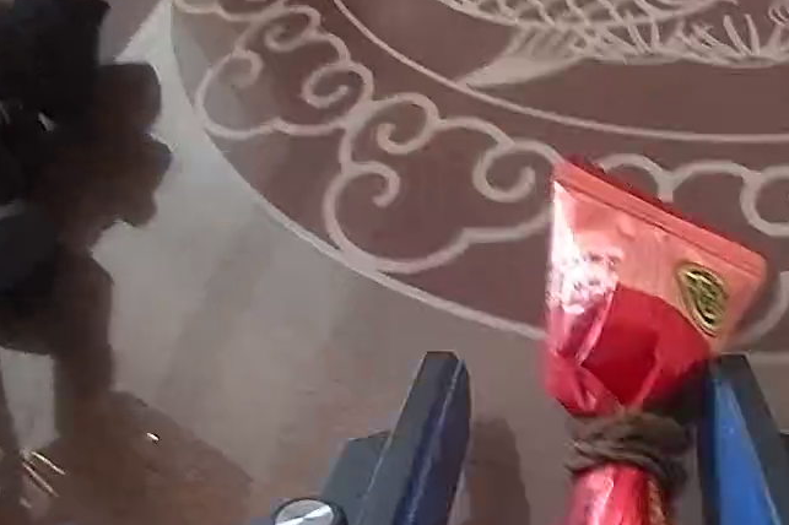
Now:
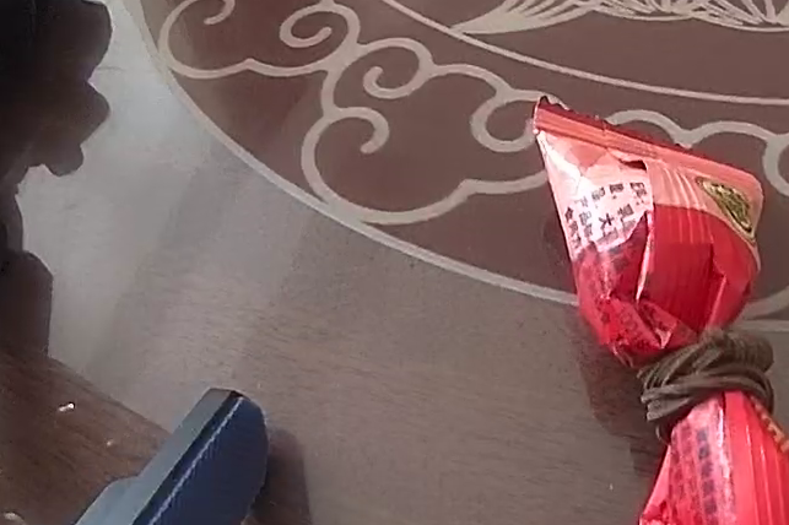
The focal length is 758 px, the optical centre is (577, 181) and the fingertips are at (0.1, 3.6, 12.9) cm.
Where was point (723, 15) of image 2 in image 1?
[710, 53]
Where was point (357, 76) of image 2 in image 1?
[372, 132]
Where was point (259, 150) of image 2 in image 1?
[286, 205]
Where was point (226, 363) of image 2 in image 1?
[266, 401]
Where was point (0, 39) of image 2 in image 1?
[52, 107]
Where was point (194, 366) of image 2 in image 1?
[238, 404]
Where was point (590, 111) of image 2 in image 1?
[582, 156]
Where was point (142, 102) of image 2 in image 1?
[183, 161]
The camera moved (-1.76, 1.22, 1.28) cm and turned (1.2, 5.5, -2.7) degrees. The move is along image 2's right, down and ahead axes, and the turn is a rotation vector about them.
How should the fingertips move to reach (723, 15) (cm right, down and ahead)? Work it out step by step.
Same point in image 1: (710, 53)
Lens distortion: small
With the camera's turn undone = (710, 53) rotated by (-1.2, -5.5, 2.7) degrees = (641, 75)
Shift in x = 641 - 723 = -82 px
Pixels from centre = 641 - 577 = 64 px
Depth = (focal length * move right - pixels from centre * move ahead) / shift = (758 * (-1.76) - 64 * 1.28) / (-82) = (-1334.08 - 81.92) / (-82) = -1416 / (-82) = 17.3 cm
Right of the camera: about 3.4 cm
Down from the camera: about -3.9 cm
Offset = (right, down, depth) - fingertips = (3.4, -3.9, 17.3) - (0.1, 3.6, 12.9) = (3.3, -7.5, 4.4) cm
Between the fingers? no
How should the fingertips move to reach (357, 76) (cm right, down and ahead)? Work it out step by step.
Same point in image 1: (372, 132)
Lens distortion: small
With the camera's turn undone = (372, 132) rotated by (-1.2, -5.5, 2.7) degrees = (294, 135)
Shift in x = 294 - 357 = -63 px
Pixels from centre = 294 - 577 = -283 px
Depth = (focal length * move right - pixels from centre * move ahead) / shift = (758 * (-1.76) - (-283) * 1.28) / (-63) = (-1334.08 - (-362.24)) / (-63) = -971.84 / (-63) = 15.4 cm
Right of the camera = (x - centre x) * depth / focal length = (357 - 577) * 15.4 / 758 = -4.5 cm
Down from the camera = (y - centre y) * depth / focal length = (76 - 181) * 15.4 / 758 = -2.1 cm
Offset = (right, down, depth) - fingertips = (-4.5, -2.1, 15.4) - (0.1, 3.6, 12.9) = (-4.6, -5.7, 2.5) cm
Between the fingers? no
